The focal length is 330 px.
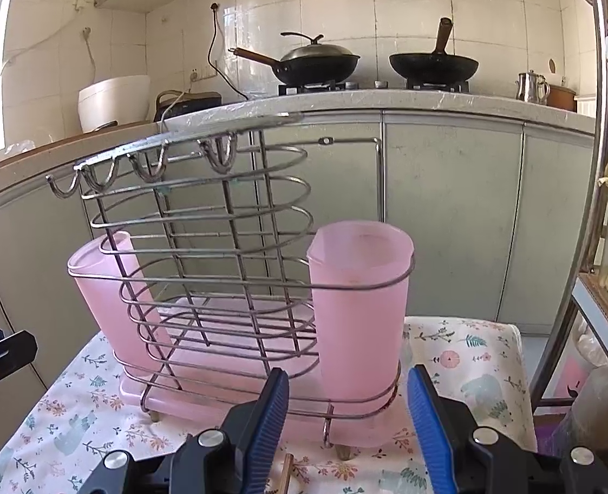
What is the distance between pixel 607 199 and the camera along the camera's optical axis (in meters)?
0.340

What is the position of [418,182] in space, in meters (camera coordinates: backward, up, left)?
(-0.883, 0.187, -0.314)

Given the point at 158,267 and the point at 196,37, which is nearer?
the point at 158,267

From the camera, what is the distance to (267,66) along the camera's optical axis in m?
1.407

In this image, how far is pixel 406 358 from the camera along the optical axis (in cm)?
31.1

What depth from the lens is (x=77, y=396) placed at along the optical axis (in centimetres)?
29.5

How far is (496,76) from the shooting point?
111.3 centimetres

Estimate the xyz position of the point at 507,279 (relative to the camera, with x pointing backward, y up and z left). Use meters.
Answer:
(-0.901, -0.086, -0.630)

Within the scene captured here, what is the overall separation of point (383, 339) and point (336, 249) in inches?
2.32

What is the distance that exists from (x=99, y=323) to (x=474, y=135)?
901 millimetres

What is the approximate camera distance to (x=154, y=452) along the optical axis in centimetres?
23.4

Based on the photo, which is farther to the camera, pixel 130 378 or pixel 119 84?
pixel 119 84

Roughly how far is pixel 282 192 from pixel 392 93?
0.435m

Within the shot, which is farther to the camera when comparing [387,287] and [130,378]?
[130,378]

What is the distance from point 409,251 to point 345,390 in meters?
0.105

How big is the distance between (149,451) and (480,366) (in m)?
0.322

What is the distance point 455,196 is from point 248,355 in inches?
30.64

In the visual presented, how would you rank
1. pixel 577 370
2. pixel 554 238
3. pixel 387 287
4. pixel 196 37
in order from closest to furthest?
pixel 387 287 < pixel 577 370 < pixel 554 238 < pixel 196 37

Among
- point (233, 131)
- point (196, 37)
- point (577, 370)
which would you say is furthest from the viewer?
point (196, 37)

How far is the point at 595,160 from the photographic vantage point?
0.342 metres

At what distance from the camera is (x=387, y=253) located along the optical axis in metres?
0.179

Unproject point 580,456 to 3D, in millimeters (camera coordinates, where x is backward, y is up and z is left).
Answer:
(-46, -48, -65)

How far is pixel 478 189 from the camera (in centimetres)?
83.3
